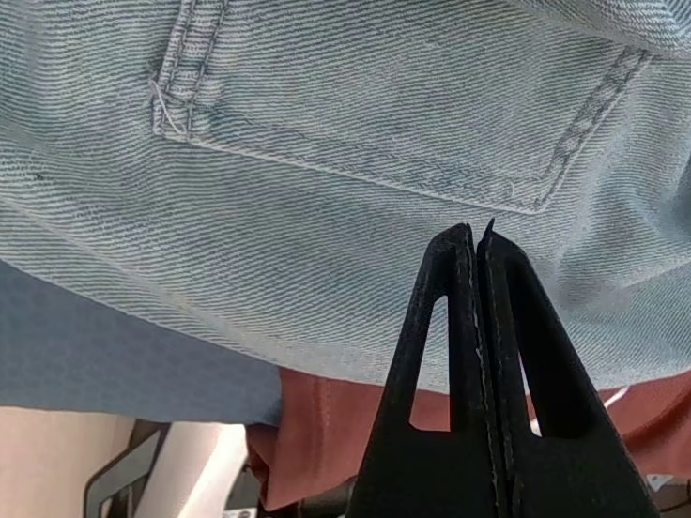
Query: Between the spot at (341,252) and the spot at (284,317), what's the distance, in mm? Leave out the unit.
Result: 23
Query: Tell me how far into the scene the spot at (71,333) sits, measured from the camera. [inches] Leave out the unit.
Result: 9.3
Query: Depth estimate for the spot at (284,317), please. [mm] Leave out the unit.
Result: 169
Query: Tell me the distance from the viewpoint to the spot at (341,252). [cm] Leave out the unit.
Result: 17.0
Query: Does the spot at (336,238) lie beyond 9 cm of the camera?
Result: Yes.
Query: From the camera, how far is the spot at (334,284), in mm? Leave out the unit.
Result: 171
